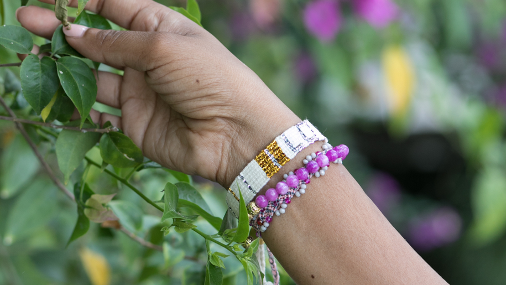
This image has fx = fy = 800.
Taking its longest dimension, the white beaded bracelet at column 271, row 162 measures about 2.3 inches.
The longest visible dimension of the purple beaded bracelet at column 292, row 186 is 2.4 inches.
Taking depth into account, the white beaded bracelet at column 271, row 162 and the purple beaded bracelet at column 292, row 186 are 0.6 inches apart.
